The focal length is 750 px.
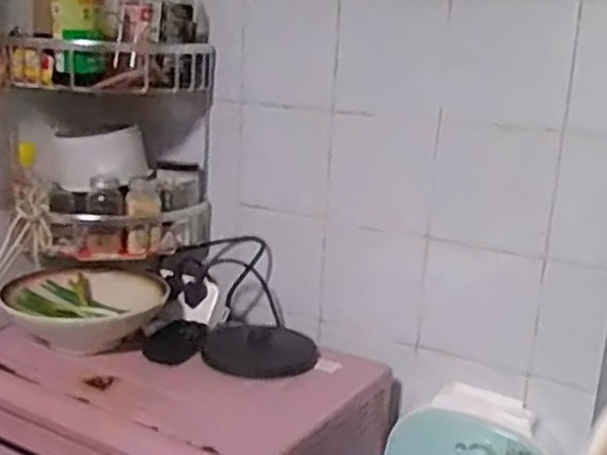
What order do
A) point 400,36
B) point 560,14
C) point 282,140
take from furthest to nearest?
point 282,140 > point 400,36 > point 560,14

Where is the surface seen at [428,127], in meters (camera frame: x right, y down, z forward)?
(0.157, -0.125, 0.953)

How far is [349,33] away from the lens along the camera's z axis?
97.9 cm

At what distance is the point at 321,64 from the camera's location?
100.9cm

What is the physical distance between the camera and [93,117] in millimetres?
1071

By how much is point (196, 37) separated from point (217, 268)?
335mm

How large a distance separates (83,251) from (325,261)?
339mm

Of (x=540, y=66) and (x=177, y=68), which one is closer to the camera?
(x=540, y=66)

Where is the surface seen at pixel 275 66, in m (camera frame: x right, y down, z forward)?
(-0.039, -0.223, 1.052)

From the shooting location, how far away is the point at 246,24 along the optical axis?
3.498 feet

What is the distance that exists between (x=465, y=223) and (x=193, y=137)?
1.369 ft

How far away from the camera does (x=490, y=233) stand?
94.2 centimetres

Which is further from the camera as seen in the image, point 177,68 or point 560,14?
point 177,68

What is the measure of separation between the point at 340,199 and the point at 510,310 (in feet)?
0.89

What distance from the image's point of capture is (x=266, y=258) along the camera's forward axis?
3.570 feet

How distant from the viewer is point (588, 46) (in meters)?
0.85

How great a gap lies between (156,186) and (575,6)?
22.91 inches

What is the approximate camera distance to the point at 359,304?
3.415 feet

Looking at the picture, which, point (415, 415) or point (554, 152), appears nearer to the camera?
point (554, 152)

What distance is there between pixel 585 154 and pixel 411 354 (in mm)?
345

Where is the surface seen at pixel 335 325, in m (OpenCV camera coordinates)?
(0.044, 0.137, 1.058)

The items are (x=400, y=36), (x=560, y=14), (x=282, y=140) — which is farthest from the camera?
(x=282, y=140)

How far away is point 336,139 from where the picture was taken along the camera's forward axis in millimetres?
1023
